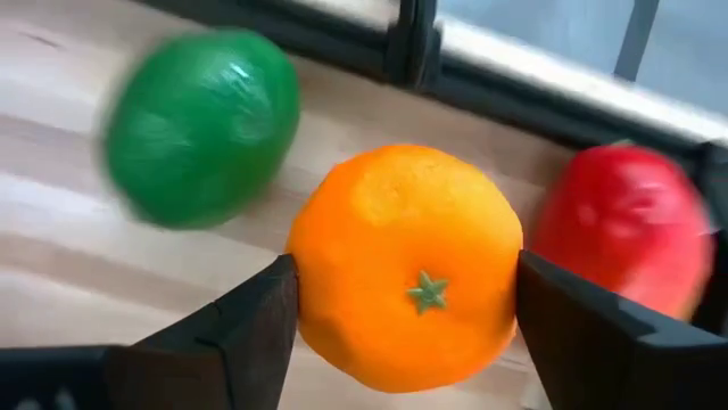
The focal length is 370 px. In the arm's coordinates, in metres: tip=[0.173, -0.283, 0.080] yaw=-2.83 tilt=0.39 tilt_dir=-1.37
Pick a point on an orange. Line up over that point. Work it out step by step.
Orange: at (405, 268)
Where the gripper would land: (407, 267)
Gap right in the image ≈ -0.003 m
Gap up in the image ≈ 0.002 m
Image right, in the arm's axes = (cos(yaw), sin(yaw)) = (cos(-2.83), sin(-2.83)) = (-0.952, -0.307)
Image up, in the arm's axes = (-sin(yaw), cos(yaw)) = (0.307, -0.952)
Move = gap right * image right + gap up * image up = -0.003 * (-0.952, -0.307) + 0.002 * (0.307, -0.952) = (0.003, -0.001) m
Target = tip + move = (0.173, -0.283) + (0.003, -0.001) = (0.176, -0.284) m
Length of the move = sqrt(0.003^2 + (-0.001)^2) = 0.003 m
Already lined up (within 0.02 m)? 0.003 < 0.02, so yes
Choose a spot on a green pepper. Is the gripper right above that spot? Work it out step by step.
Green pepper: at (200, 125)
Where the gripper would land: (407, 267)
Gap right in the image ≈ -0.071 m
Gap up in the image ≈ 0.047 m
Image right, in the arm's axes = (cos(yaw), sin(yaw)) = (cos(-2.83), sin(-2.83)) = (-0.952, -0.307)
Image up, in the arm's axes = (-sin(yaw), cos(yaw)) = (0.307, -0.952)
Move = gap right * image right + gap up * image up = -0.071 * (-0.952, -0.307) + 0.047 * (0.307, -0.952) = (0.082, -0.023) m
Target = tip + move = (0.173, -0.283) + (0.082, -0.023) = (0.255, -0.306) m
Length of the move = sqrt(0.082^2 + (-0.023)^2) = 0.085 m
Lined up (within 0.02 m)? 0.085 >= 0.02, so no
